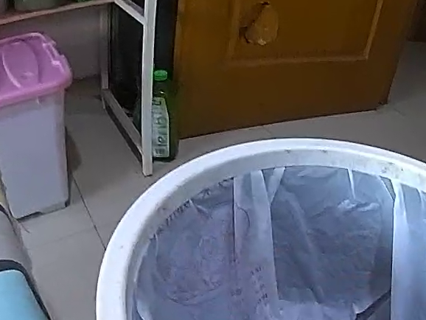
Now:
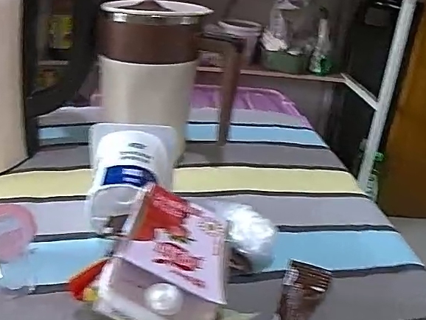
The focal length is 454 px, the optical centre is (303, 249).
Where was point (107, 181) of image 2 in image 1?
out of view
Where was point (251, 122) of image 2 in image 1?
out of view
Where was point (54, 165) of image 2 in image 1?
out of view
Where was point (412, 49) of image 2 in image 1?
out of view
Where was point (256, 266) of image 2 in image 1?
out of view
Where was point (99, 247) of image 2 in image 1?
out of view
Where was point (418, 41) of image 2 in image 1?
out of view
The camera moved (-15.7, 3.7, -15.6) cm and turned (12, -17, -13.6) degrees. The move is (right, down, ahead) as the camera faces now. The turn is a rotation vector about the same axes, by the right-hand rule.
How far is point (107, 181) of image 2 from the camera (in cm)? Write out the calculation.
Same point in image 1: out of view, so can't triangulate
Estimated depth ≈ 25.3 cm
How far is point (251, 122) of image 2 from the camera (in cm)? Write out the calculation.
Same point in image 1: out of view, so can't triangulate
Estimated depth ≈ 49.7 cm
